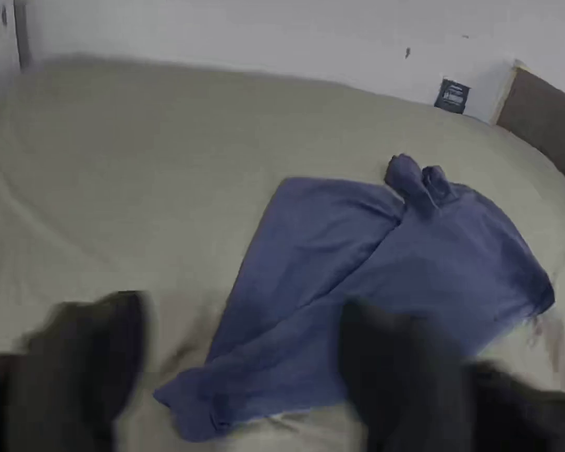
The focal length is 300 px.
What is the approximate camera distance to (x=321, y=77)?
1045 millimetres

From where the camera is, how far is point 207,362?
10.31 inches

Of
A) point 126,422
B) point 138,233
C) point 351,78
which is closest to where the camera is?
point 126,422

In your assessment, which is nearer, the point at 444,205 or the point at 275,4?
the point at 444,205

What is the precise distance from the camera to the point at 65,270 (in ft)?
0.910

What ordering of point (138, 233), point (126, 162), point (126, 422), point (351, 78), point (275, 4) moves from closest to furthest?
point (126, 422) → point (138, 233) → point (126, 162) → point (275, 4) → point (351, 78)

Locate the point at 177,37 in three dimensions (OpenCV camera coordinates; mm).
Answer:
(-371, -678, 873)

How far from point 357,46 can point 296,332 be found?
106.8 cm

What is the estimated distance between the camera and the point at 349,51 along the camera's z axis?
97.8cm

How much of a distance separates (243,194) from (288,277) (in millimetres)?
160

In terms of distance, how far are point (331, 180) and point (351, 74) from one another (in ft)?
2.565

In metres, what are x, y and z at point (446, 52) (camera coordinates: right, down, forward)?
(0.731, -0.693, 0.995)

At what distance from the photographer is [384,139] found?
69.8cm

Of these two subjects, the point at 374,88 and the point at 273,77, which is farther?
the point at 374,88

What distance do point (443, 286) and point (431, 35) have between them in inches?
42.91

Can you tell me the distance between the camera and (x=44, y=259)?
10.88 inches

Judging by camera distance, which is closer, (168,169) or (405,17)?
(168,169)

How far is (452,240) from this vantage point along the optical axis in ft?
1.418

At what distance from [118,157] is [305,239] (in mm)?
334

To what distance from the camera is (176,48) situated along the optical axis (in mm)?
903

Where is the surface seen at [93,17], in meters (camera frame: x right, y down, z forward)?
(-0.700, -0.761, 0.753)

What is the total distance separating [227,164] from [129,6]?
85.2cm

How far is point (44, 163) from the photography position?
376 mm
